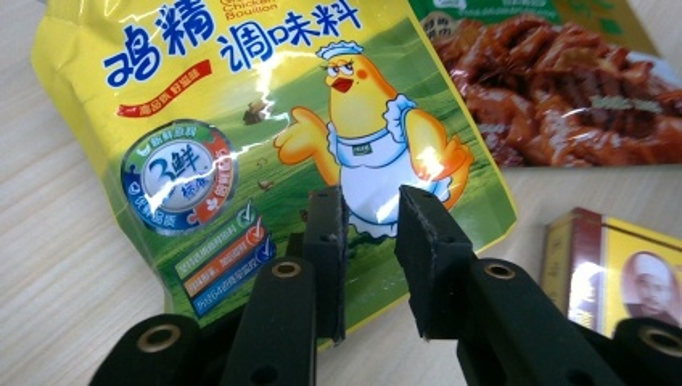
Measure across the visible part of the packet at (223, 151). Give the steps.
Physical span ≈ 14.1 cm
Opposite edges: (114, 212), (427, 40)
Span in the image = √((427 - 114)² + (212 - 40)²) = 357 px
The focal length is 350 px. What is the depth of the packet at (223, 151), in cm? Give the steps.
Depth = focal length · physical span / span in the image = 350 · 14.1 / 357 = 13.8 cm
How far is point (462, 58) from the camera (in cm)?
19.2
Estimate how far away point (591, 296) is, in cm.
12.7
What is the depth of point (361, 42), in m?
0.14
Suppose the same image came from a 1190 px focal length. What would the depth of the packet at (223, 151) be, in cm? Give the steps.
Depth = focal length · physical span / span in the image = 1190 · 14.1 / 357 = 47.0 cm
